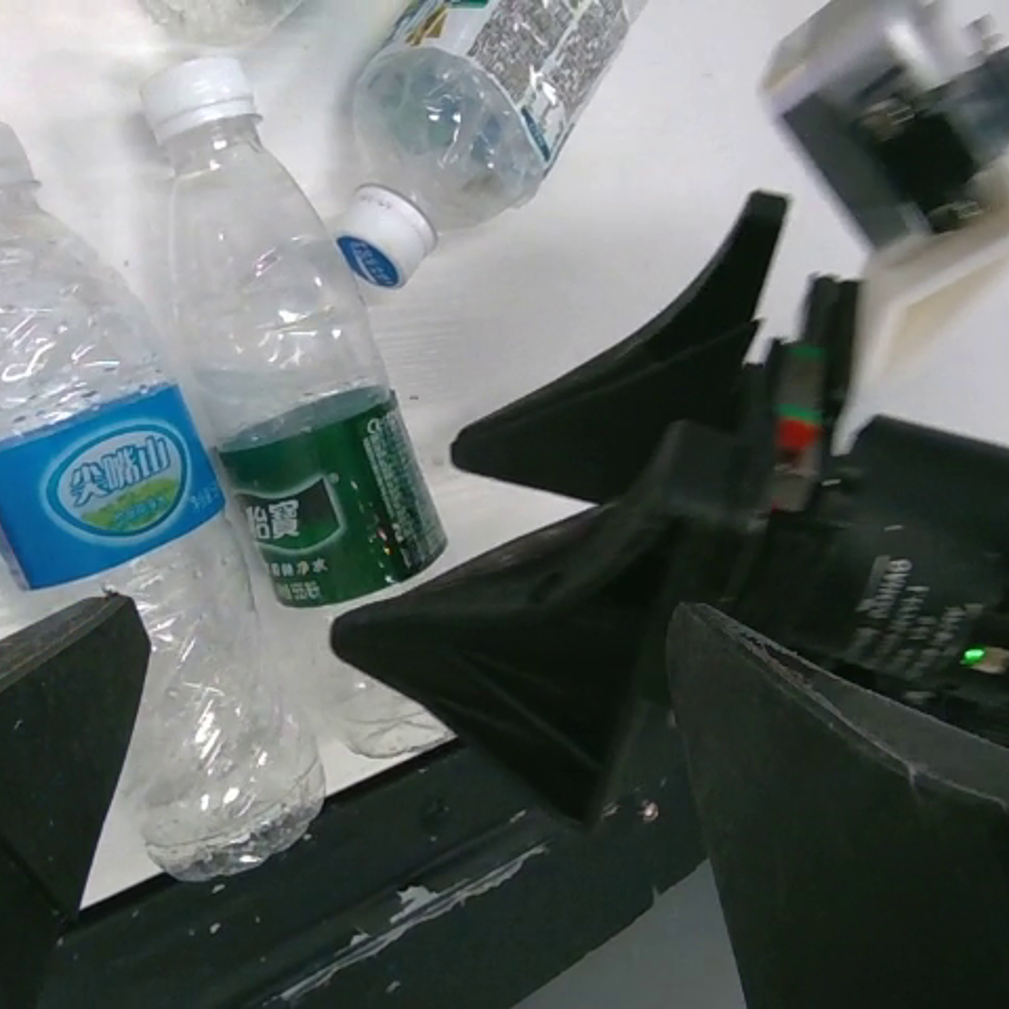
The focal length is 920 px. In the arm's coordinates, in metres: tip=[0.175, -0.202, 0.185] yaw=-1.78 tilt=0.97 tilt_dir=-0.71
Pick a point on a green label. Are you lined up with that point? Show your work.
Green label: at (322, 467)
Going straight down, the gripper lands at: (164, 546)
Gap right in the picture ≈ 0.050 m
Gap up in the picture ≈ 0.022 m
Picture right, in the arm's axes = (cos(yaw), sin(yaw)) = (cos(-1.78), sin(-1.78)) = (-0.208, -0.978)
Picture up, in the arm's axes = (-sin(yaw), cos(yaw)) = (0.978, -0.208)
Move = gap right × picture right + gap up × picture up = 0.050 × (-0.208, -0.978) + 0.022 × (0.978, -0.208) = (0.011, -0.053) m
Goal = tip + move = (0.175, -0.202) + (0.011, -0.053) = (0.186, -0.255) m
Length of the move = √(0.011² + (-0.053)²) = 0.054 m
Lined up (within 0.02 m)? 0.054 ≥ 0.02, so no
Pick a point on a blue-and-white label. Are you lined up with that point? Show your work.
Blue-and-white label: at (99, 484)
Going straight down, the gripper lands at: (164, 546)
Gap right in the picture ≈ -0.017 m
Gap up in the picture ≈ 0.018 m
Picture right, in the arm's axes = (cos(yaw), sin(yaw)) = (cos(-1.78), sin(-1.78)) = (-0.208, -0.978)
Picture up, in the arm's axes = (-sin(yaw), cos(yaw)) = (0.978, -0.208)
Move = gap right × picture right + gap up × picture up = -0.017 × (-0.208, -0.978) + 0.018 × (0.978, -0.208) = (0.021, 0.013) m
Goal = tip + move = (0.175, -0.202) + (0.021, 0.013) = (0.196, -0.189) m
Length of the move = √(0.021² + 0.013²) = 0.025 m
Lined up (within 0.02 m)? 0.025 ≥ 0.02, so no
